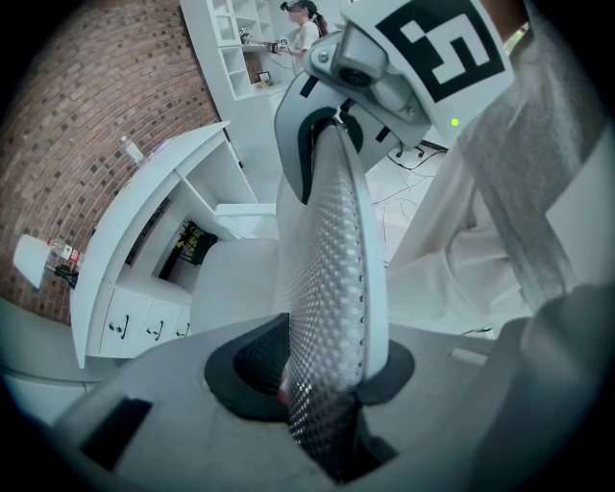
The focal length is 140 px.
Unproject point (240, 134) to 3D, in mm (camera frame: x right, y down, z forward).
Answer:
(-656, -1090, 1173)

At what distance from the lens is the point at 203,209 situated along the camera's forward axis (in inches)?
27.14

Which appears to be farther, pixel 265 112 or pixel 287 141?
pixel 265 112

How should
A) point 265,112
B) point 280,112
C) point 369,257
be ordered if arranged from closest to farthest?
point 369,257 → point 280,112 → point 265,112

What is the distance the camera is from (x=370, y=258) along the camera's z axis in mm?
65

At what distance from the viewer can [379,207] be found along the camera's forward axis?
3.581ft

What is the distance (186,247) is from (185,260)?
121mm

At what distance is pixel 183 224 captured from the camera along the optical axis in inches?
38.46

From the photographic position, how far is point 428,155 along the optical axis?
56.18 inches

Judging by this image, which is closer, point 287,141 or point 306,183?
point 287,141

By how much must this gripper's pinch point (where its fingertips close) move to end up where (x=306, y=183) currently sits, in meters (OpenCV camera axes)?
(-0.008, -0.112, 0.025)

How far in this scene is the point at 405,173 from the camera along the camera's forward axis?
4.155 ft

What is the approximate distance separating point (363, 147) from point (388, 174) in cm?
153.6

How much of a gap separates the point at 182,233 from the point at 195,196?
0.765m

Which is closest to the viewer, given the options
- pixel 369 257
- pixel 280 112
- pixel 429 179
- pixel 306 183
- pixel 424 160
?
pixel 369 257

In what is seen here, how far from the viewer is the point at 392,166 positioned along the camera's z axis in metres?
1.331

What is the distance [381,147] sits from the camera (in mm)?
103

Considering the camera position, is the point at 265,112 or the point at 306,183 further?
the point at 265,112

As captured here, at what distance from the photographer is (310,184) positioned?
0.450 ft

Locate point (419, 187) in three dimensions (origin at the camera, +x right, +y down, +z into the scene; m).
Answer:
(1.107, -0.539, 1.156)

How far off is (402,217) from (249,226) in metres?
1.225

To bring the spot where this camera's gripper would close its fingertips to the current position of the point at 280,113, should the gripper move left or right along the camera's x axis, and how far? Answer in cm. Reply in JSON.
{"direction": "left", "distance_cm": 2.8}

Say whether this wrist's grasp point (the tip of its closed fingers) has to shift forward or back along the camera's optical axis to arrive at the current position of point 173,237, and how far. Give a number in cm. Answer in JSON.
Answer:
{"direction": "forward", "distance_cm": 84.5}

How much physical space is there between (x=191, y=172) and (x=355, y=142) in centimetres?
124.4

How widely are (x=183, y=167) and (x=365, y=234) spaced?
28.77 inches

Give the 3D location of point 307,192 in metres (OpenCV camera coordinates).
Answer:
(0.002, -0.051, 0.143)

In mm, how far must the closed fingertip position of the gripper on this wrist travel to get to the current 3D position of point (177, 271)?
1433
